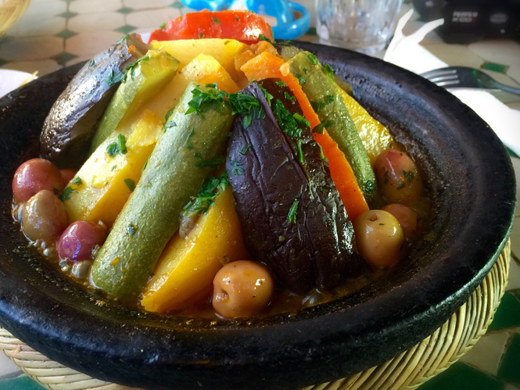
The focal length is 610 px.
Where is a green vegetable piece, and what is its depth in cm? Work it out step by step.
Location: (160, 197)
Edge pixels: (109, 294), (206, 89)
Apparent size = √((206 - 109)² + (294 - 89)²) = 227 px
Actual size ≈ 9.5 cm
Depth = focal length · actual size / apparent size = 610 · 9.5 / 227 = 25.5 cm
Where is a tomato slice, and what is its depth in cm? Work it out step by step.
Location: (215, 27)
Edge pixels: (152, 32), (270, 26)
Apparent size = √((270 - 152)² + (32 - 26)²) = 118 px
Actual size ≈ 6.0 cm
Depth = focal length · actual size / apparent size = 610 · 6.0 / 118 = 31.0 cm
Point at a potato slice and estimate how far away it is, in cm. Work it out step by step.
Location: (195, 257)
Edge pixels: (150, 310), (234, 210)
Apparent size = √((234 - 150)² + (310 - 210)²) = 131 px
Actual size ≈ 5.4 cm
Depth = focal length · actual size / apparent size = 610 · 5.4 / 131 = 25.1 cm
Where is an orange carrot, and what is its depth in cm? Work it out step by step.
Location: (324, 139)
Edge pixels: (261, 53), (366, 209)
Apparent size = √((366 - 261)² + (209 - 53)²) = 188 px
Actual size ≈ 8.3 cm
Depth = focal length · actual size / apparent size = 610 · 8.3 / 188 = 26.9 cm
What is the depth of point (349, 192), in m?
0.27
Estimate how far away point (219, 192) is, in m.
0.25
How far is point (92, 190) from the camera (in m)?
0.28
